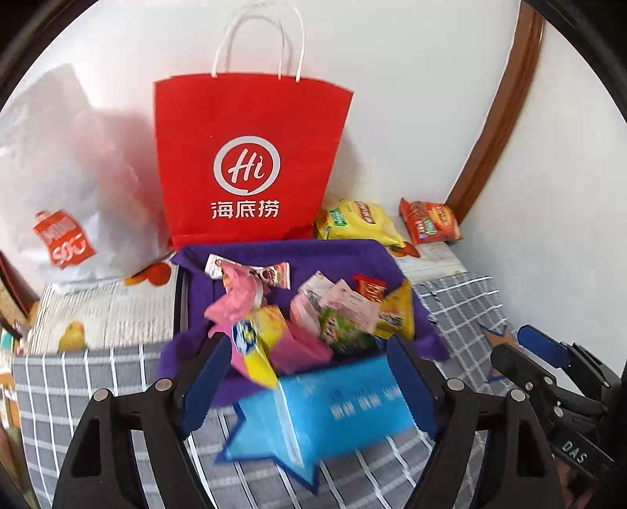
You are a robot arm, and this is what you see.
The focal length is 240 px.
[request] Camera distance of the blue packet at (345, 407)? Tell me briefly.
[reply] The depth is 19.4 cm.
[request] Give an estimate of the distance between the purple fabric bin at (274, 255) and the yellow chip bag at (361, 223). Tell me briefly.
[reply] About 17.8 cm.
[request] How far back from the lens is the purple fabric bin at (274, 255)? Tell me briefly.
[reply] About 37.0 cm from the camera.
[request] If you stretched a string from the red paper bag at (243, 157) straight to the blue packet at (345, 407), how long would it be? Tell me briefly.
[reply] About 29.4 cm apart.
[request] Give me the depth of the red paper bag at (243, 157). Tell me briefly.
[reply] It's roughly 26.1 cm from the lens.
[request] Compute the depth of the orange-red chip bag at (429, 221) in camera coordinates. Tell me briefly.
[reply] Around 51.8 cm.
